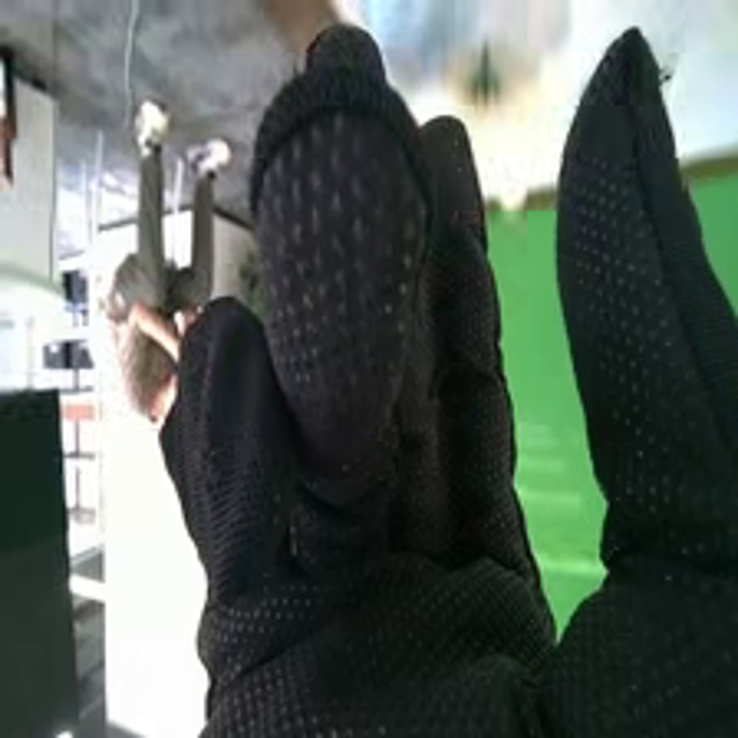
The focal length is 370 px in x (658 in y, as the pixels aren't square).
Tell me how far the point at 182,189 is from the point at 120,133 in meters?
0.477

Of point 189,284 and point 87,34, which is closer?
point 87,34

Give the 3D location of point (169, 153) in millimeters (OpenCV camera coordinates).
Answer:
(-1198, -708, 2184)

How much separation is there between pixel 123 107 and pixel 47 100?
287 mm

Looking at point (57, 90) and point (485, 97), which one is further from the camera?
point (57, 90)

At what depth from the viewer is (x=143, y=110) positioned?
1849mm

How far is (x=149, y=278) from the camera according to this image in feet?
6.153

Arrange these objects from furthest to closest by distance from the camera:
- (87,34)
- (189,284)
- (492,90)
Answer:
(189,284)
(87,34)
(492,90)

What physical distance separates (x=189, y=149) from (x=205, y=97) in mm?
436

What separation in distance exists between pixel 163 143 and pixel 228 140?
34.3 cm

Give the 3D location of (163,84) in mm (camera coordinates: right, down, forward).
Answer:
(-986, -747, 1737)

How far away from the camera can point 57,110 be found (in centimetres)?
173.2

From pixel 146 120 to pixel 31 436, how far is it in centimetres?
155.6

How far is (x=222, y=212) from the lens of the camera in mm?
2915

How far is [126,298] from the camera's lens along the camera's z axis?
193.8cm

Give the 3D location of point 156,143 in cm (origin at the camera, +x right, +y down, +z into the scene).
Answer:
(-113.6, -66.0, 194.3)

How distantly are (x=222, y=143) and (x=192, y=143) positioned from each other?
16.5 centimetres

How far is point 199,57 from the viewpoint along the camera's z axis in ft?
5.367

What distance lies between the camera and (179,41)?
5.109ft

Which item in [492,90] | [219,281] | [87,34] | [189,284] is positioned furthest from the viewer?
[219,281]

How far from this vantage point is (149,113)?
185.5 cm

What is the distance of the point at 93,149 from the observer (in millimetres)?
2061

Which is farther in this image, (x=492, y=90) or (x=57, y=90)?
(x=57, y=90)
